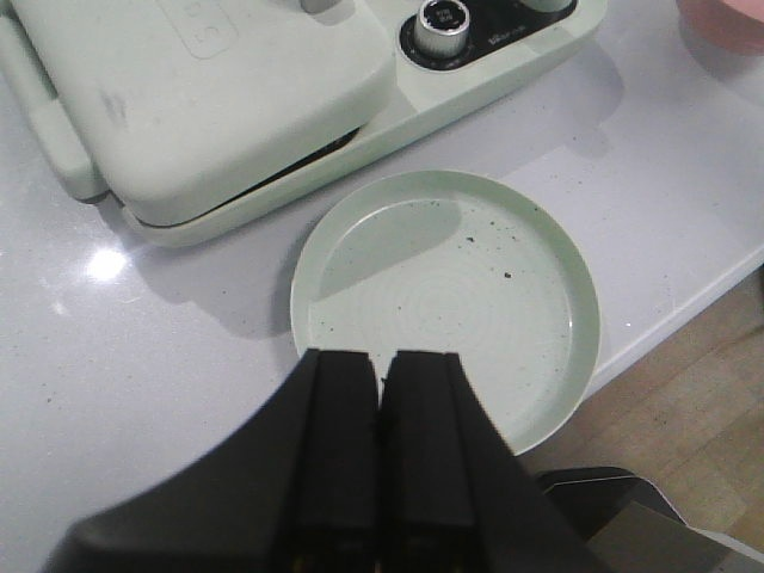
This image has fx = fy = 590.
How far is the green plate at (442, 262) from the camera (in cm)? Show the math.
Real span ≈ 18.4 cm
Edge pixels: (315, 228), (595, 359)
Span in the image = sqrt((595 - 315)^2 + (359 - 228)^2) = 309 px
Distance from the camera = focal length * real span / span in the image = 590 * 18.4 / 309 = 35.1 cm
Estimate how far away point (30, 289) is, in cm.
35.5
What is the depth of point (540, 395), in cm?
34.6
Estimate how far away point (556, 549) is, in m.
0.066
